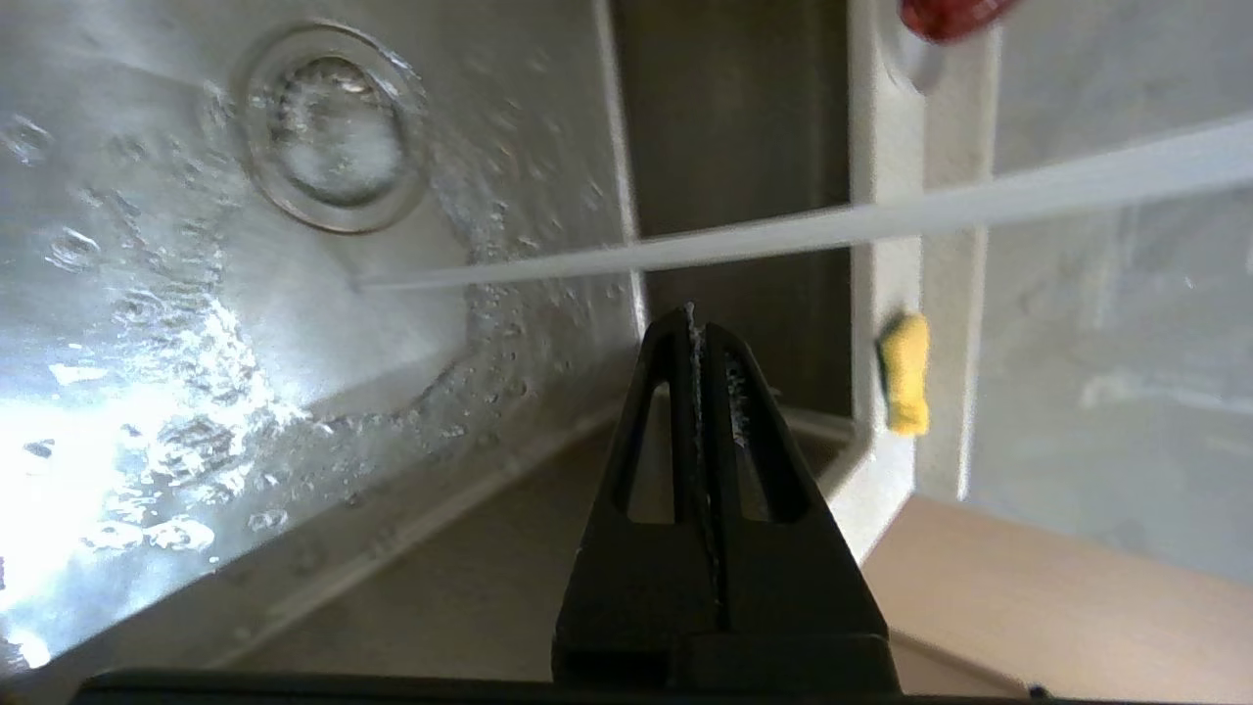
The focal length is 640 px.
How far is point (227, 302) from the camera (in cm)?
37.5
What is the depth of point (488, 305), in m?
0.510
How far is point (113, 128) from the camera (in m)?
0.324
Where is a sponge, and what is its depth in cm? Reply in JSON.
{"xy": [904, 373], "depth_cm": 50.1}
